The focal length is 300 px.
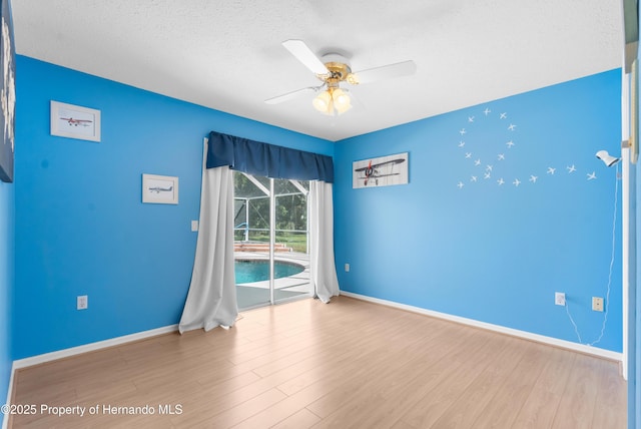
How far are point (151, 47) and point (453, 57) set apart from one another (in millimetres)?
2387

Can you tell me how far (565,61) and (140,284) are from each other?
171 inches

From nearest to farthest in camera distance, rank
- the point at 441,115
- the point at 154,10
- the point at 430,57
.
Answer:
the point at 154,10
the point at 430,57
the point at 441,115

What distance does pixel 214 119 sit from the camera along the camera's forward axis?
139 inches

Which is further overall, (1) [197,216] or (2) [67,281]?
(1) [197,216]

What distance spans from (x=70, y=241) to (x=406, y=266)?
364 cm

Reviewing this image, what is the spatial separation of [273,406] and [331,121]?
10.7ft

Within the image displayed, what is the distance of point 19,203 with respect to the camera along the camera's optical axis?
2.35m

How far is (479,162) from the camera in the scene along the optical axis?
3344 millimetres

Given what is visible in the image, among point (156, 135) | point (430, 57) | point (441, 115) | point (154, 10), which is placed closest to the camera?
point (154, 10)

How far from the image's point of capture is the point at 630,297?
825 millimetres

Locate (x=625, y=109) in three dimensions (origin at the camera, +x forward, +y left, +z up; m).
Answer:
(2.25, -2.33, 0.80)

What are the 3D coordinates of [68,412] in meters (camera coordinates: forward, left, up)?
(1.85, 1.58, -1.24)

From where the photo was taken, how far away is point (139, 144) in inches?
117

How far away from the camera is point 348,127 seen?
4230 millimetres

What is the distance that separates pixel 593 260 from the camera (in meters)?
2.65

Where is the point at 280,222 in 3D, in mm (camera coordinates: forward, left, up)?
(4434, 594, -113)

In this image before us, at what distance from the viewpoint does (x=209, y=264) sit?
3.34 m

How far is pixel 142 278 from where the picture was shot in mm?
2969

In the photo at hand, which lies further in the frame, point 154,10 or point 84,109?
point 84,109

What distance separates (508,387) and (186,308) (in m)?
3.01

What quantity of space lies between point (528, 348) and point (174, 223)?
3748mm

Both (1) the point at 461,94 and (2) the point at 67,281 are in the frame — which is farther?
(1) the point at 461,94
